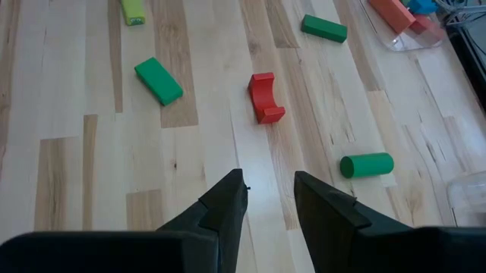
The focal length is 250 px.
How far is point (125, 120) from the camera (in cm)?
29.8
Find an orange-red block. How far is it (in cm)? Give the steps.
Position in the image: (269, 112)
Endpoints: (259, 73), (273, 122)
Span in pixels = sqrt((273 - 259)^2 + (122 - 73)^2) = 51 px
True span ≈ 6.6 cm
Distance from the camera = focal length * true span / span in pixels = 250 * 6.6 / 51 = 32.4 cm
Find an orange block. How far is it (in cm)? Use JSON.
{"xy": [396, 14], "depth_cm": 42.5}
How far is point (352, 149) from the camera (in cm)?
34.8
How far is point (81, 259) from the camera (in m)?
0.037
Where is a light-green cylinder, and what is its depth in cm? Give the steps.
Position in the image: (373, 164)
Endpoints: (340, 168), (393, 163)
Span in pixels = sqrt((393 - 340)^2 + (168 - 163)^2) = 53 px
True span ≈ 6.8 cm
Distance from the camera = focal length * true span / span in pixels = 250 * 6.8 / 53 = 32.1 cm
